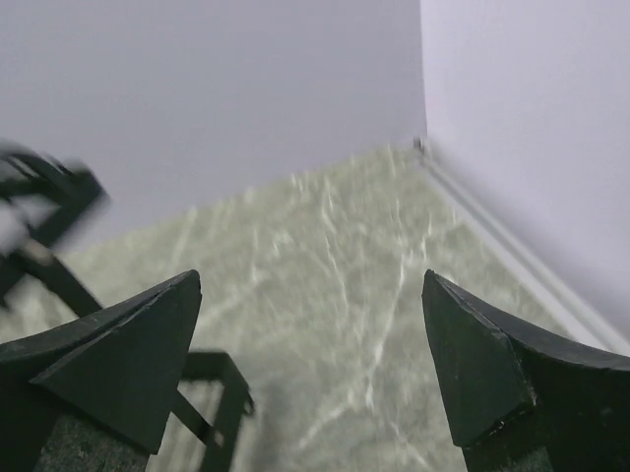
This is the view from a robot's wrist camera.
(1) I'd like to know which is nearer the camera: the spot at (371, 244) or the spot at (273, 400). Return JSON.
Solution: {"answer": "spot at (273, 400)"}
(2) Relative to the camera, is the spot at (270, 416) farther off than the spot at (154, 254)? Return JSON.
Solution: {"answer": false}
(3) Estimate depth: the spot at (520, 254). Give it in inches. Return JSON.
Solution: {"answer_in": 16}
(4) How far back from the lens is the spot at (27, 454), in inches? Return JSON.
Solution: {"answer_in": 3}
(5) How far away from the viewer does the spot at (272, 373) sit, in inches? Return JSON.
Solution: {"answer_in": 14}
